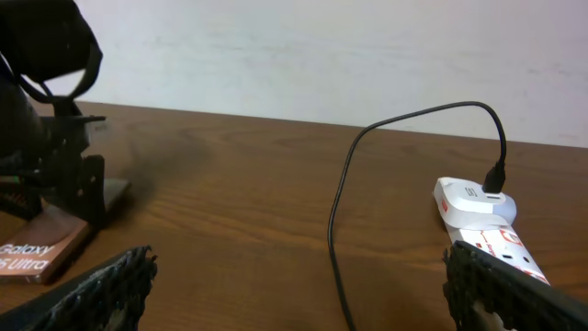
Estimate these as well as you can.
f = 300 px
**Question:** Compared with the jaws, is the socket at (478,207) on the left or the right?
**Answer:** It's right for the socket at (478,207).

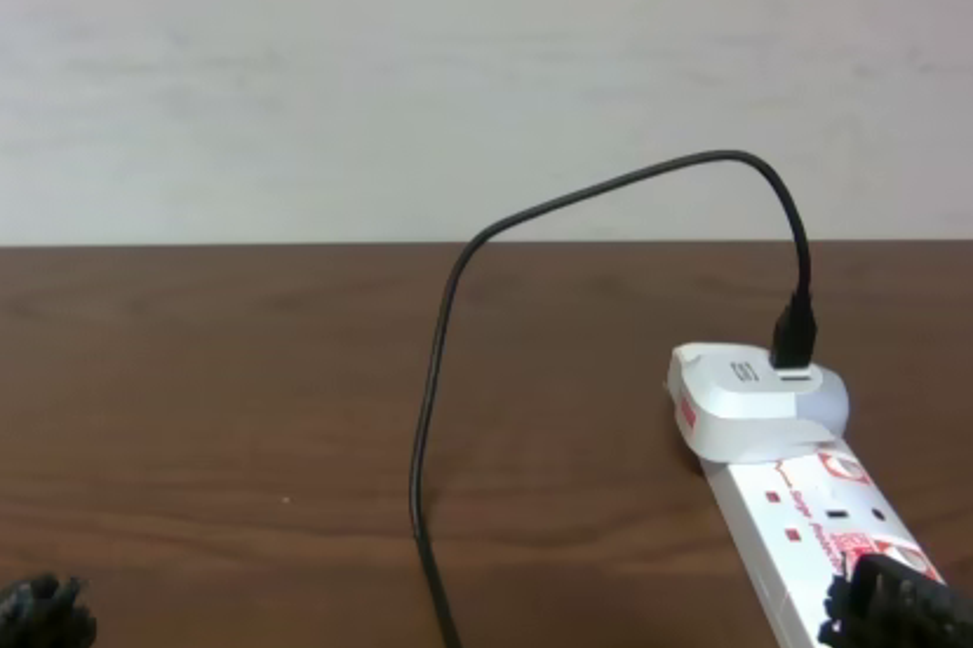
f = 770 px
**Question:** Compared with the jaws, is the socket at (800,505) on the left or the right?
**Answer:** It's right for the socket at (800,505).

